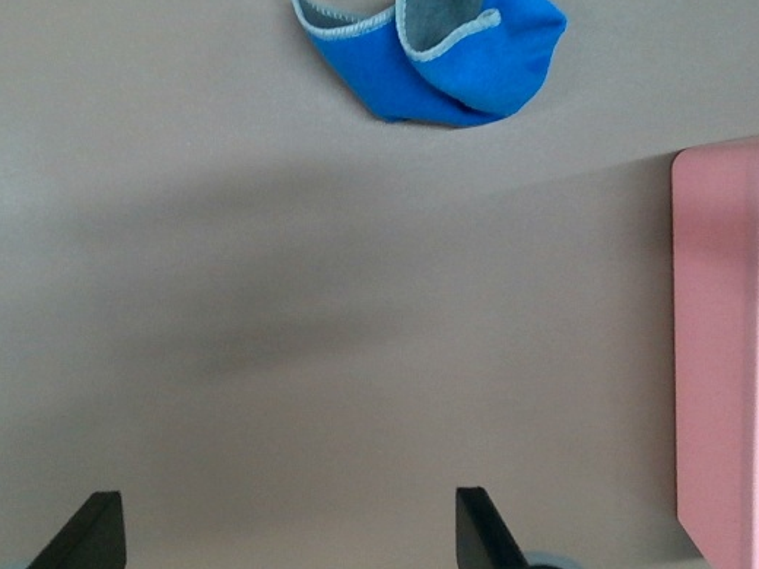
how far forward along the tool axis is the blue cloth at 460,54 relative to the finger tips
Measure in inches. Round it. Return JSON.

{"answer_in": 6}

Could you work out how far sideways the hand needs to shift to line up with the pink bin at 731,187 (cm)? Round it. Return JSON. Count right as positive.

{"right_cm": 24}

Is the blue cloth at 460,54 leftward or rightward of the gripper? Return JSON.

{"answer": "right"}

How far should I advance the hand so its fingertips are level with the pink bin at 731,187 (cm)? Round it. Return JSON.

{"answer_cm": 16}

